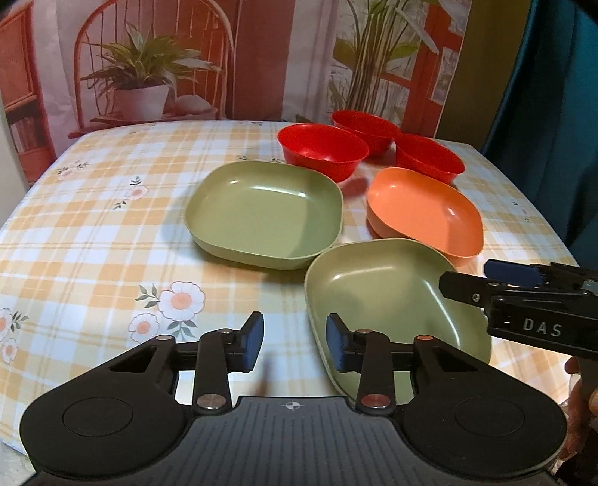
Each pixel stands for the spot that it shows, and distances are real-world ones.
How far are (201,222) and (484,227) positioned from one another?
357mm

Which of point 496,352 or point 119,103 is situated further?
point 119,103

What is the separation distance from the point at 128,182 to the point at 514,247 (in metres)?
0.526

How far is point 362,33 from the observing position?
1.377ft

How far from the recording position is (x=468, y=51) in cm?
42.7

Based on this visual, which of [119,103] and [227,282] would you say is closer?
[227,282]

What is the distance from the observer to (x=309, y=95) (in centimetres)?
53.6

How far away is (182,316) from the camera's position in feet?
0.660

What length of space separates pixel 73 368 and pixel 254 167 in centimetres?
27.7

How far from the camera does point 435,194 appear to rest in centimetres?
34.0

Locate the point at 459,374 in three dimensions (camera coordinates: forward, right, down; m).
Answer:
(0.063, 0.045, 0.034)

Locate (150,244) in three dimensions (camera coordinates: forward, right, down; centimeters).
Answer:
(24.8, -13.9, -0.7)

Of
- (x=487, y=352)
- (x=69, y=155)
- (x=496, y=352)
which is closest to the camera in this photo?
(x=487, y=352)

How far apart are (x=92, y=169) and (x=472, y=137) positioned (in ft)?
2.867

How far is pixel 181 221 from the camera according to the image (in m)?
0.274

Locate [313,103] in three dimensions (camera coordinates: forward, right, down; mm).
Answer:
(551, 37, -320)

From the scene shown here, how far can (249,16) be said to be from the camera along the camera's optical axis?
1.276ft

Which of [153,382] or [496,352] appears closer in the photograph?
[153,382]

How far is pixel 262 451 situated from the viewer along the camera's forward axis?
45 mm

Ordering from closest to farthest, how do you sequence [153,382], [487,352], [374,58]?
1. [153,382]
2. [487,352]
3. [374,58]

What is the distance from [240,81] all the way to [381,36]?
0.306 m

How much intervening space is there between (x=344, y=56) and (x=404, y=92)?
154mm

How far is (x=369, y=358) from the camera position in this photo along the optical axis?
0.261 feet
